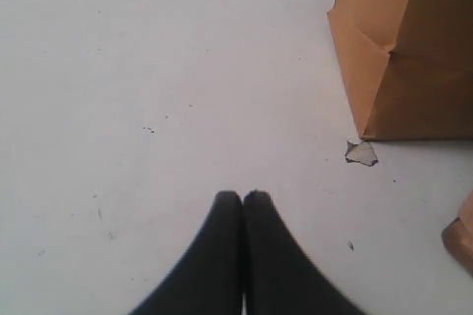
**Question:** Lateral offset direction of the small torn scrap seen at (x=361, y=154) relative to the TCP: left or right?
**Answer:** right

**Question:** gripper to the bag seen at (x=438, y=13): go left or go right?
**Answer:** right

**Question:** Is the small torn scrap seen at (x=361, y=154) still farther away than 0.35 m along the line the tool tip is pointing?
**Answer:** no

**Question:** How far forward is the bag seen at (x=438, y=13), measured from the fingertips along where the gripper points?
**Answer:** approximately 15.4 cm

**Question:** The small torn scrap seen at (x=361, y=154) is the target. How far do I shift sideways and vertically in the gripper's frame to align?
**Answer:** 8.0 cm right, 7.2 cm down

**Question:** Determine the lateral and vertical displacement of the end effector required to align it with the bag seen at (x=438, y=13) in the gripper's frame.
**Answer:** 10.5 cm right, 2.4 cm up

